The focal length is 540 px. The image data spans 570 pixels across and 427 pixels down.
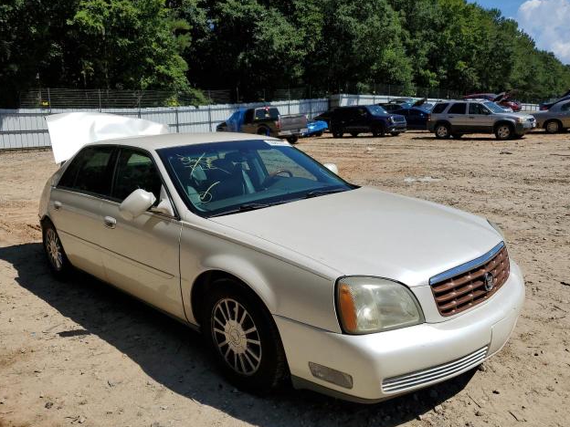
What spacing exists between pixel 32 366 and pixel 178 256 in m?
1.35

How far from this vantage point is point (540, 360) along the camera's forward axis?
11.8 ft

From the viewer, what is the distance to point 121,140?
477cm

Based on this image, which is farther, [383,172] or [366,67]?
[366,67]

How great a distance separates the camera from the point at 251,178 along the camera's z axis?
414 cm

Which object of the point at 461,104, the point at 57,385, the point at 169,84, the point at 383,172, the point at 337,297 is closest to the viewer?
the point at 337,297

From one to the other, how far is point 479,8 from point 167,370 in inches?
3314

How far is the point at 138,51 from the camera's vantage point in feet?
99.3

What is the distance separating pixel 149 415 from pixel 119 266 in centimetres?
144

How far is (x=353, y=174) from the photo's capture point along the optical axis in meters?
13.0

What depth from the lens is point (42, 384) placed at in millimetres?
3525

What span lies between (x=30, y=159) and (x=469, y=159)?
15.4 meters

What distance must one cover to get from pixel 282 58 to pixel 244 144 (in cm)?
3642

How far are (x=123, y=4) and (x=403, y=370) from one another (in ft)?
98.1

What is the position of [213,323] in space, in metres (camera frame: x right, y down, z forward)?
(-0.46, 0.70, 3.43)

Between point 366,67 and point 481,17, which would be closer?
point 366,67

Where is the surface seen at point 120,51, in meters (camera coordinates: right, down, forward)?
(-9.17, -9.01, 29.91)

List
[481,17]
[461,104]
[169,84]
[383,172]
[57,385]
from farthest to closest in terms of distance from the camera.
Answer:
1. [481,17]
2. [169,84]
3. [461,104]
4. [383,172]
5. [57,385]

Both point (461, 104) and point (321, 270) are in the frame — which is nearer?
point (321, 270)

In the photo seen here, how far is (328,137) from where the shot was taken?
2697 cm

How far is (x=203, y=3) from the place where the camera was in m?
40.9

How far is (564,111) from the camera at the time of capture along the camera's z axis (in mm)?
22238

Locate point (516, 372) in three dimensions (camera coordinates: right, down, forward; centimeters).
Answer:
(149, 102, 345)
